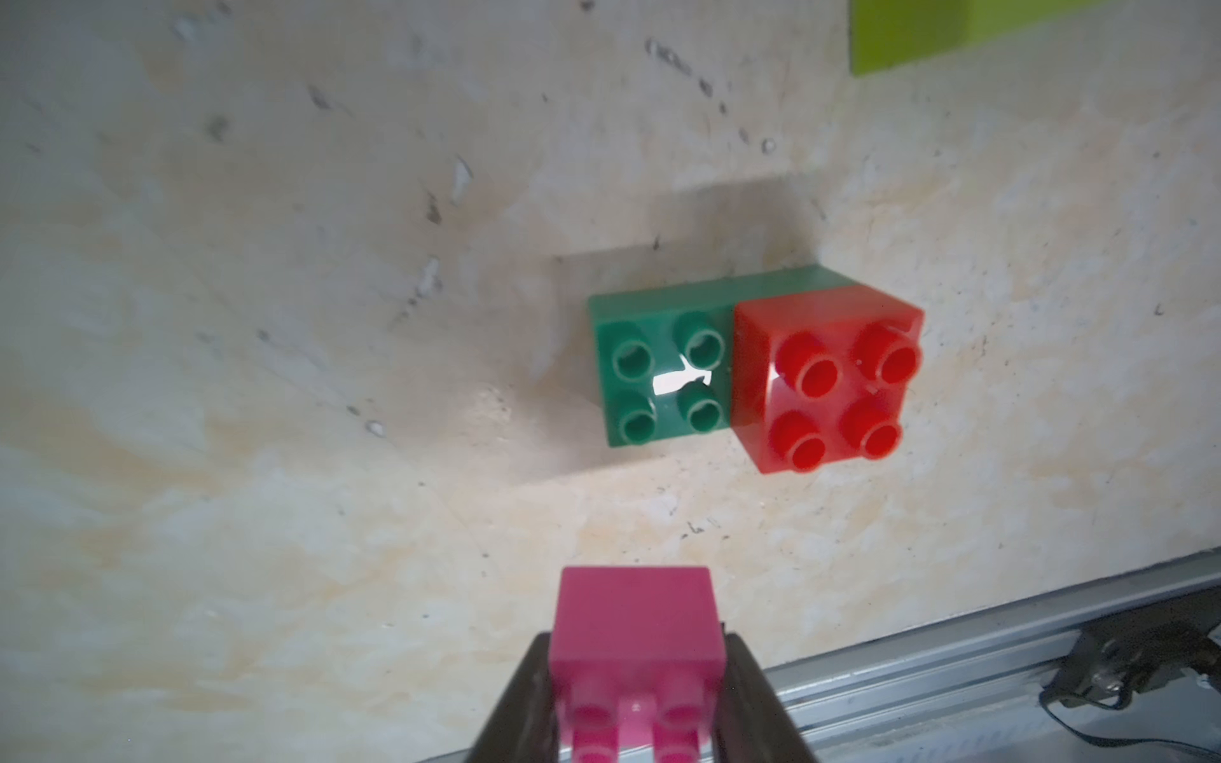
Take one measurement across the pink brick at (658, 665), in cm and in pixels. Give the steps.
True size: about 3.1 cm
Edges: (549, 665), (724, 665)
Size in the image = 724 - 549 = 175 px
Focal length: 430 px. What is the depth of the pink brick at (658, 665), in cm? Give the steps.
Distance from the camera = focal length * true size / size in the image = 430 * 3.1 / 175 = 7.6 cm
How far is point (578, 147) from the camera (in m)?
0.09
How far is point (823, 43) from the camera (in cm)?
8.8
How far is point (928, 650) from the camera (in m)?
0.21
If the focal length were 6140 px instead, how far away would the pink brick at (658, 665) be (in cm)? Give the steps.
Distance from the camera = focal length * true size / size in the image = 6140 * 3.1 / 175 = 108.8 cm
